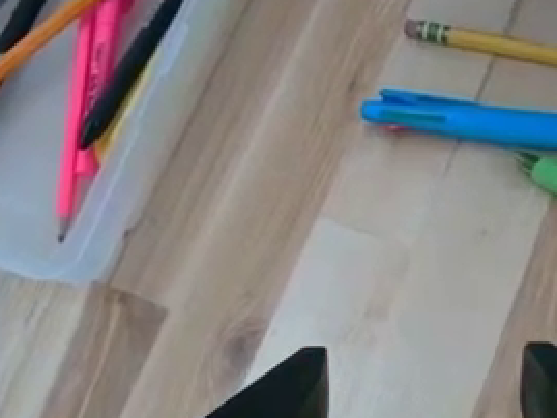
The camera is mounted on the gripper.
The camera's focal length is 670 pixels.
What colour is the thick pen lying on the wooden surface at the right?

Bright blue

depth check: pixel (541, 172) beyond pixel (145, 249)? Format: JSON

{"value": false}

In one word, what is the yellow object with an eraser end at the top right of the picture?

Pencil

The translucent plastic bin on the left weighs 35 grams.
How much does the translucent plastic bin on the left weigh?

35 grams

Is pixel (411, 121) more in the foreground than the orange pencil at (54, 23)? Format: JSON

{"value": true}

Find the distance between pixel (462, 286) and the camera. Use inches. Format: JSON

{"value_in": 10.0}

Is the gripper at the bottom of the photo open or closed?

It is open

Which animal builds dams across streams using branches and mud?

The beaver builds dams across streams using branches and mud.

